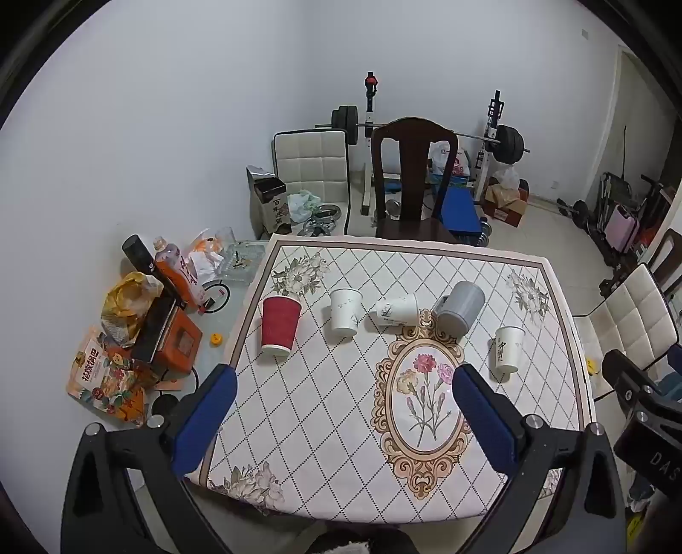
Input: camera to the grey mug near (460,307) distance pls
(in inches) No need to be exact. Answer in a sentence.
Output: The grey mug near (460,307) is at a depth of 20 inches.
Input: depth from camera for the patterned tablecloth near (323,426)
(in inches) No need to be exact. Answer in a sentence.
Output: Along the camera's viewing axis, the patterned tablecloth near (323,426) is 18 inches out.
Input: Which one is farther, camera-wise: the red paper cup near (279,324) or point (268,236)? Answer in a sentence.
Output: Looking at the red paper cup near (279,324) and point (268,236), the one further back is point (268,236).
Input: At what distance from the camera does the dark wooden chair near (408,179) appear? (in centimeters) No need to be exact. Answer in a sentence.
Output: The dark wooden chair near (408,179) appears at a camera distance of 121 centimeters.
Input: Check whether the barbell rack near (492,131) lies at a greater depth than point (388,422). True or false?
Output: true
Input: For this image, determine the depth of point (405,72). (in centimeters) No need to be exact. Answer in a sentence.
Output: From the lens, point (405,72) is about 157 centimeters away.
